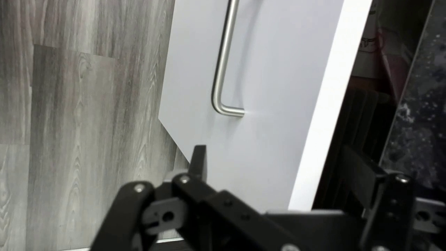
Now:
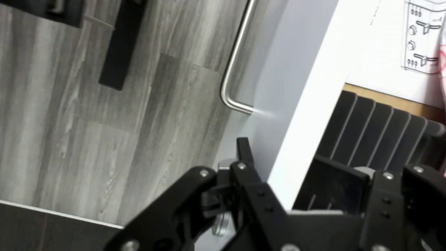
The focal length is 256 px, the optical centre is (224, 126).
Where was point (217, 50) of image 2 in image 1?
[107, 33]
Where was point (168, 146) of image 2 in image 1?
[71, 151]
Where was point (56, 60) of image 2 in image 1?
out of view
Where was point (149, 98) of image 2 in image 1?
[32, 100]
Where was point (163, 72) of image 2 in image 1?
[43, 66]
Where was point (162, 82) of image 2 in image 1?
[45, 79]
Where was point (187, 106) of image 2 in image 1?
[85, 102]
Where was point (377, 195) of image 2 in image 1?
on the gripper
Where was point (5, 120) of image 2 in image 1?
out of view
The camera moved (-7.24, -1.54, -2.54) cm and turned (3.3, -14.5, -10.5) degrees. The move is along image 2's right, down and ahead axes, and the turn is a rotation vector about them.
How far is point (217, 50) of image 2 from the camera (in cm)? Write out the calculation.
Match in image 1: (107, 33)
Lens distortion: small
Corrected for the turn = (107, 33) rotated by (-3.3, 14.5, 10.5) degrees = (195, 43)
Shift in x = 195 - 217 = -22 px
Pixels from centre = 195 - 224 = -29 px
Depth = (focal length × move right - pixels from centre × move ahead) / shift = (256 × (-7.24) - (-29) × (-2.54)) / (-22) = (-1853.44 - 73.66) / (-22) = -1927.1 / (-22) = 87.6 cm
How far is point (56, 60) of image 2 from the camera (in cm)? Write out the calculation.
Match in image 1: out of view, so can't triangulate
Depth ≈ 82.0 cm
